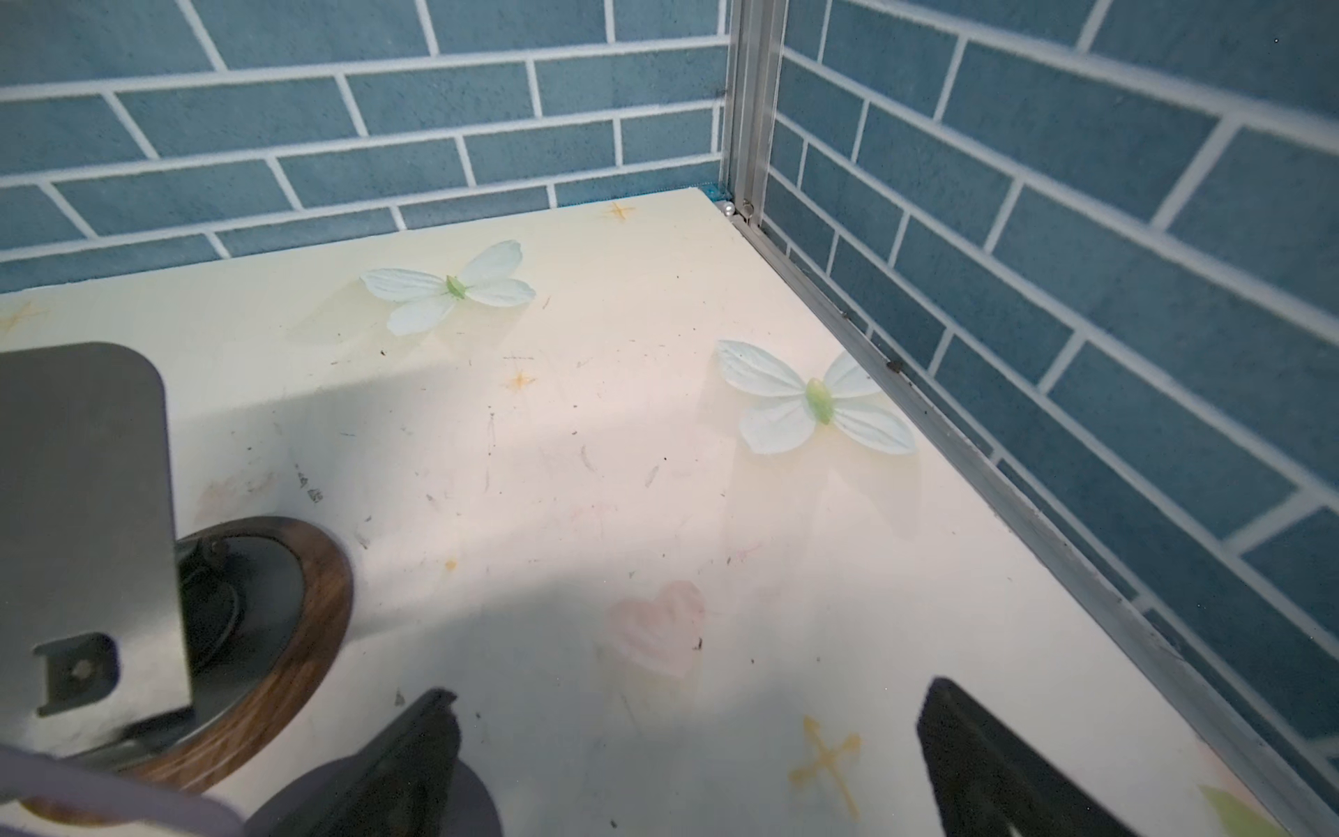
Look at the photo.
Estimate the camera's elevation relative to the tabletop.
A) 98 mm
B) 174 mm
B

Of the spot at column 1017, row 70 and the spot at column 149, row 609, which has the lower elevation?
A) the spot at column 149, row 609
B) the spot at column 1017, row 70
A

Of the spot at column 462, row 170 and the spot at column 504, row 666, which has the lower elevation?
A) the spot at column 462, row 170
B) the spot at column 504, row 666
B

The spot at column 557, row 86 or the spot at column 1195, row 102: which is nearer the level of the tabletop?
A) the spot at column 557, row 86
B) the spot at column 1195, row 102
A

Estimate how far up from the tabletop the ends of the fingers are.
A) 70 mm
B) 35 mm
A

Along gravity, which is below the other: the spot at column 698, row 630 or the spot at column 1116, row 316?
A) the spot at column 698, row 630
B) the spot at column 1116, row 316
A

